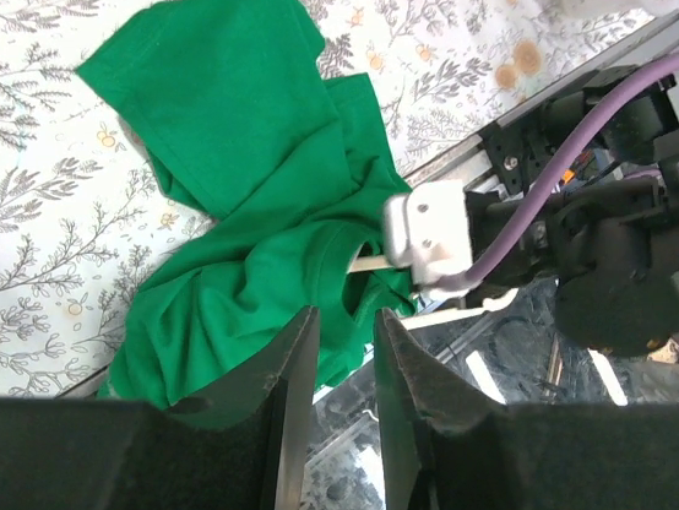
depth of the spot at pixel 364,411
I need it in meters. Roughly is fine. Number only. 0.45
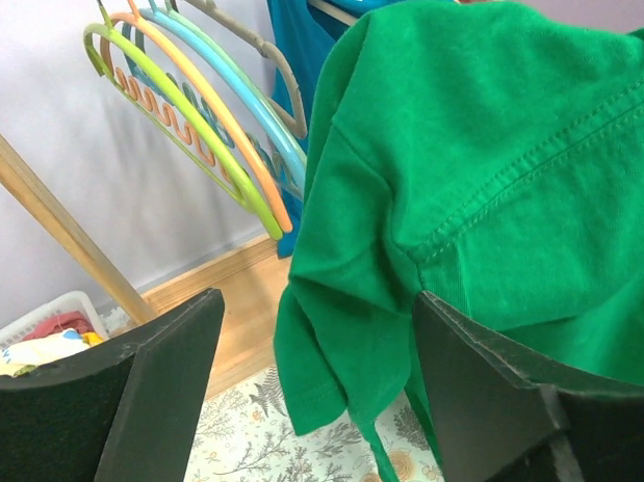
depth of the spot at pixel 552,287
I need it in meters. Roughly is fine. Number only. 0.15
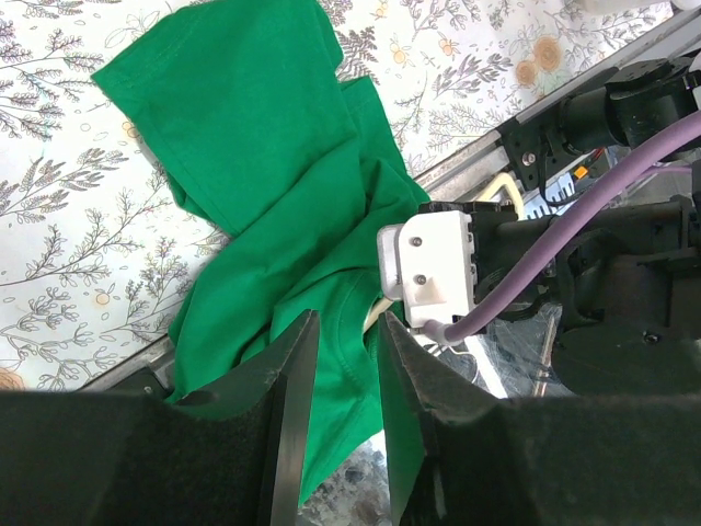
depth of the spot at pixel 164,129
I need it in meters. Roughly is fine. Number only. 0.31
